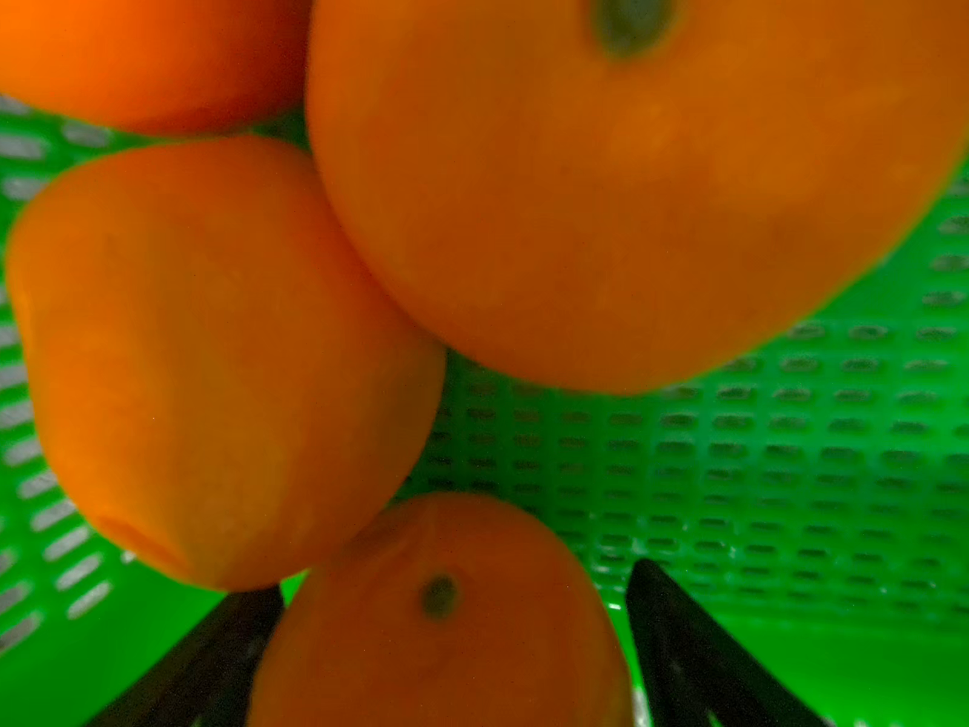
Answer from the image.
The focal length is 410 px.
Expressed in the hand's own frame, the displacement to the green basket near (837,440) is 8.4 centimeters right, 3.2 centimeters up and 1.1 centimeters forward.
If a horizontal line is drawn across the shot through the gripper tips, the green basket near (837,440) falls above it.
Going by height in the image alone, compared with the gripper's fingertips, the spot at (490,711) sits lower.
